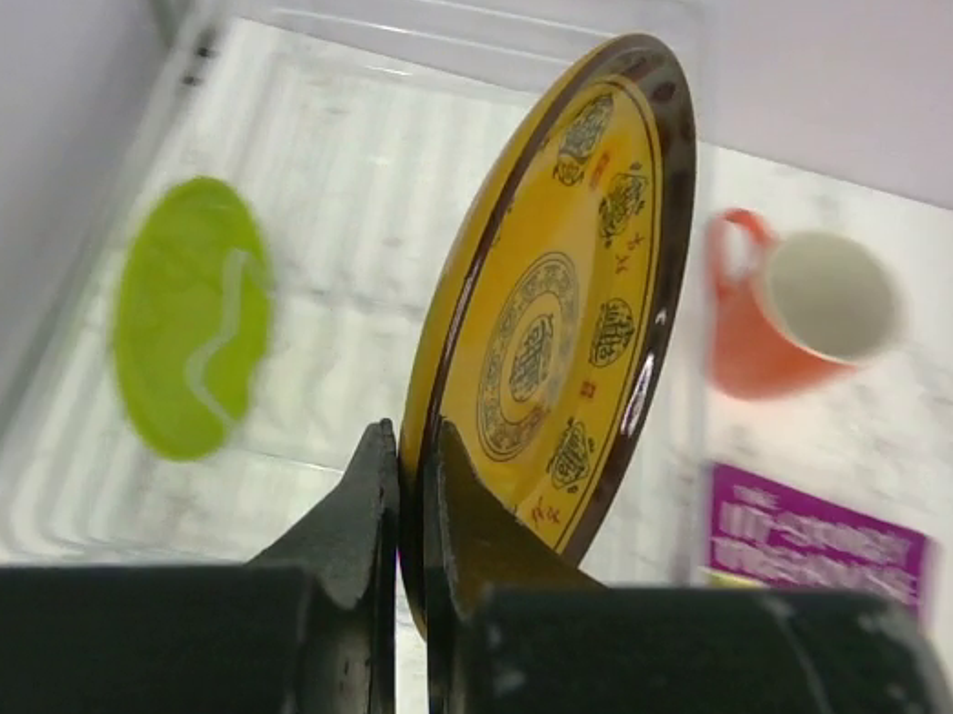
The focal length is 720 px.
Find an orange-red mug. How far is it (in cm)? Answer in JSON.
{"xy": [807, 315], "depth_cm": 43.1}
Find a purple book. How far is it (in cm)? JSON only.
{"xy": [780, 537], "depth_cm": 41.0}
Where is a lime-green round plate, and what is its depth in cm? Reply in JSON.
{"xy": [190, 327], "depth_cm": 35.8}
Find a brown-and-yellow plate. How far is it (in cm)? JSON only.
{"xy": [548, 327], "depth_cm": 19.7}
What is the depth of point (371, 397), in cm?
45.2
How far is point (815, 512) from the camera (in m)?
0.416
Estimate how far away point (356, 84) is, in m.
0.544
